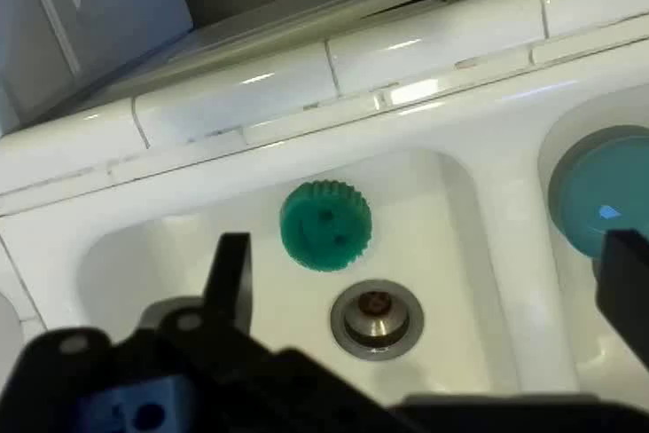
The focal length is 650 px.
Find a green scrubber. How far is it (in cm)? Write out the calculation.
Position in the image: (324, 228)
Endpoints: (279, 226), (371, 226)
Span in pixels = 371 - 279 = 92 px
Real span ≈ 10.0 cm
Depth = focal length · real span / span in pixels = 650 · 10.0 / 92 = 70.7 cm
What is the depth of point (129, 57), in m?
0.886
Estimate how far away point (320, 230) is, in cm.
70.7
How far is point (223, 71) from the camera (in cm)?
49.7
